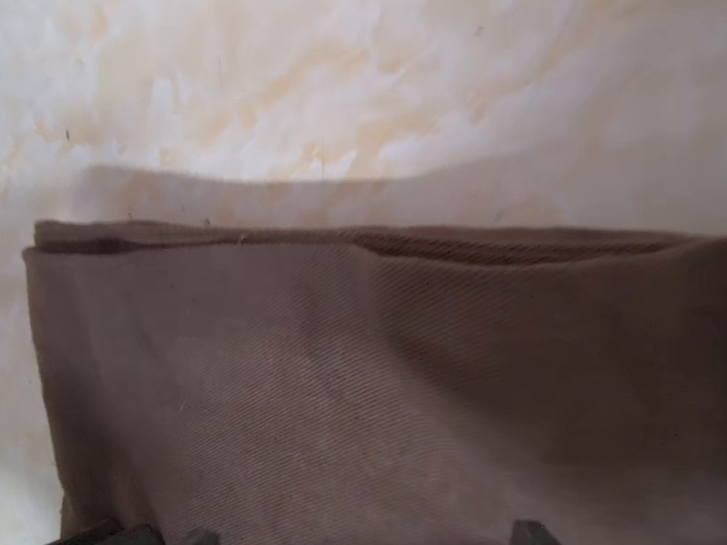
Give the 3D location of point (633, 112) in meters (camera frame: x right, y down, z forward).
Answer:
(0.079, -0.043, 0.141)

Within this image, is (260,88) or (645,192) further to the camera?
(260,88)

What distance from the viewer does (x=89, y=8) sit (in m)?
0.24

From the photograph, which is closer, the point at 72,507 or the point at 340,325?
the point at 340,325

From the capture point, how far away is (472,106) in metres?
0.16

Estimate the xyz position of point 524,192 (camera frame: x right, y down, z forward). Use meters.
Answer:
(0.052, -0.023, 0.152)

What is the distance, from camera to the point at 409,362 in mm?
142

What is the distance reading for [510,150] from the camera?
0.506ft

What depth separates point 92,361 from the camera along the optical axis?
0.646 ft

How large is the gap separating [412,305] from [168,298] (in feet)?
0.32

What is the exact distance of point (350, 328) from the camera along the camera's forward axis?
5.89 inches

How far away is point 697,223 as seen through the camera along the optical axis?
133 mm

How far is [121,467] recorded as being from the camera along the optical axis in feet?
0.64

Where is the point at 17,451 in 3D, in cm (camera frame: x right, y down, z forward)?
(-19.5, 9.4, 25.5)

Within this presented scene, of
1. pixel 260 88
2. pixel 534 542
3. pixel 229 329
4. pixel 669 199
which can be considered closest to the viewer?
pixel 534 542

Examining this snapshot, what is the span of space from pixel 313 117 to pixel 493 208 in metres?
0.08

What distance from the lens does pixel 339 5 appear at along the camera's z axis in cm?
18.3

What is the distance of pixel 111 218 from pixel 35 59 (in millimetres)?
105

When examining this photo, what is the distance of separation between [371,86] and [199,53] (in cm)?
8.7

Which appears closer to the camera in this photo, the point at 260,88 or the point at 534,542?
the point at 534,542

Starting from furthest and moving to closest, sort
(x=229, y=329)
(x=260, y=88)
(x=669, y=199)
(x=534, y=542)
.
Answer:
(x=260, y=88)
(x=229, y=329)
(x=669, y=199)
(x=534, y=542)

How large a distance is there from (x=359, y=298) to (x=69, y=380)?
0.15 meters

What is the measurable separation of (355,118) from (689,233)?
0.11 m
